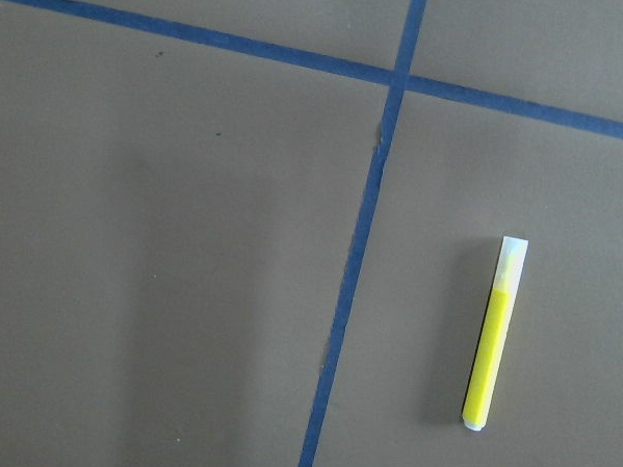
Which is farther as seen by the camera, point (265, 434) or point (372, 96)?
point (265, 434)

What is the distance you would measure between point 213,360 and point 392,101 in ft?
0.710

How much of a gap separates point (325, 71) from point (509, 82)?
0.120 meters

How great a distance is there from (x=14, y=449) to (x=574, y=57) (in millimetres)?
478

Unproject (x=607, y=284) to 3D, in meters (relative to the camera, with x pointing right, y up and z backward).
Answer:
(0.200, -0.034, -0.325)

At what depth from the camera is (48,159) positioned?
0.331 meters

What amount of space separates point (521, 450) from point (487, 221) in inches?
6.47

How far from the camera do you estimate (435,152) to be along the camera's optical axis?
32.2 centimetres

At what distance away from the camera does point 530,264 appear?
0.326 metres

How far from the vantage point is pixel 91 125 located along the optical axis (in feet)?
1.075

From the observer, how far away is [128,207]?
0.332 metres

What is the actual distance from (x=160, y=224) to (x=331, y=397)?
170 mm

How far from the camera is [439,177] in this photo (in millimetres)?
323

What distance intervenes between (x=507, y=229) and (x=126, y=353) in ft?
0.911

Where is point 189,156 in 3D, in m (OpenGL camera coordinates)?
(-0.083, 0.052, -0.327)

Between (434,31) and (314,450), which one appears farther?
(314,450)

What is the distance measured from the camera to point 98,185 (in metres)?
0.331

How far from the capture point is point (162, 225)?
0.332 meters

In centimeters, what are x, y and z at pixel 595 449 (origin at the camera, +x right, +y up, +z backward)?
(19.9, -15.1, -33.5)

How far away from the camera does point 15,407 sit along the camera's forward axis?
1.137ft
